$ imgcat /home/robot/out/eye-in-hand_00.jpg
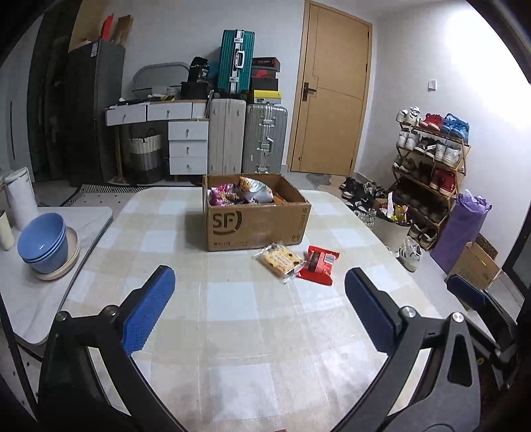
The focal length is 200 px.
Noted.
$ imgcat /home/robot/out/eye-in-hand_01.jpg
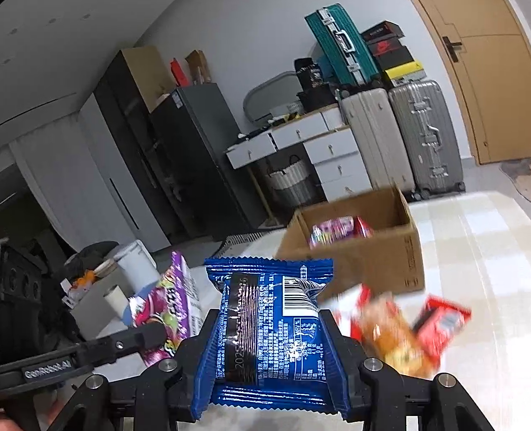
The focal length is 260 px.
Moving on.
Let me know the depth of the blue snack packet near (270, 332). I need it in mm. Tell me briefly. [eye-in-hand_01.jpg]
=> It's roughly 100 mm from the lens.
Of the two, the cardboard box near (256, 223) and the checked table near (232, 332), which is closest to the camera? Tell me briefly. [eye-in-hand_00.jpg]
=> Closer: the checked table
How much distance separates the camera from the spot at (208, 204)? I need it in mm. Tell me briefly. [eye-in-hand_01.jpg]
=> The depth is 2799 mm.
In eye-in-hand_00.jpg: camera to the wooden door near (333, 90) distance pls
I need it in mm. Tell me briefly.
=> Close to 2471 mm.
